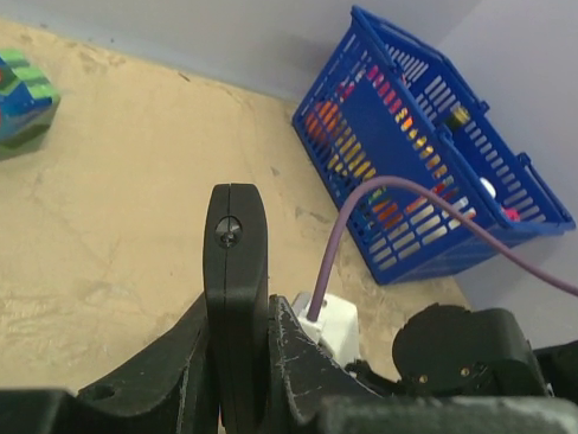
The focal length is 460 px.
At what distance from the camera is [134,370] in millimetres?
81

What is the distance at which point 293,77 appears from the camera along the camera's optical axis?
83.9 cm

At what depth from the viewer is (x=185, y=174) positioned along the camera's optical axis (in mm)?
555

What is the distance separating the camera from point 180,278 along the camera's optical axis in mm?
459

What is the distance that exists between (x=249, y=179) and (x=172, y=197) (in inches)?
5.41

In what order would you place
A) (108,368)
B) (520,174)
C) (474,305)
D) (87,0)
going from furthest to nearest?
(474,305)
(520,174)
(87,0)
(108,368)

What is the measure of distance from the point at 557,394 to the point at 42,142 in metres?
0.480

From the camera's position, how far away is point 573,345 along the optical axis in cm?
29.2

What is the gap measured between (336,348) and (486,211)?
1.021 ft

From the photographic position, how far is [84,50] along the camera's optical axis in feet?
1.888

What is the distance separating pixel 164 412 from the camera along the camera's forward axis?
5.9 cm

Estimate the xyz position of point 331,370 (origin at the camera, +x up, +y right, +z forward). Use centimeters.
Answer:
(-2.8, 0.8, 8.4)

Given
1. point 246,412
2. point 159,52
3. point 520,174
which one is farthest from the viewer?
point 520,174

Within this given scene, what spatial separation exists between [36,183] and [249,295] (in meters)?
0.404

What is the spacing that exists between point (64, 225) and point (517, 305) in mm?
714

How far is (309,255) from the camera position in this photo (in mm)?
611

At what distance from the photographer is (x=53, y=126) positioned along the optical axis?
18.59 inches

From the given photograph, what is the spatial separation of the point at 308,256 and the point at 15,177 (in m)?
0.350

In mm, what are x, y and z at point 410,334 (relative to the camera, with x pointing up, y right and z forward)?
(-69, 71, 272)

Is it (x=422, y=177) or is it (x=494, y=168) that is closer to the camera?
(x=422, y=177)

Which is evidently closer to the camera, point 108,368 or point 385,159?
point 108,368

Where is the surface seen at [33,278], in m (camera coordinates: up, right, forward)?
(-0.050, -0.209, 0.367)

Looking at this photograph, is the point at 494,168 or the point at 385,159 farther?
the point at 494,168
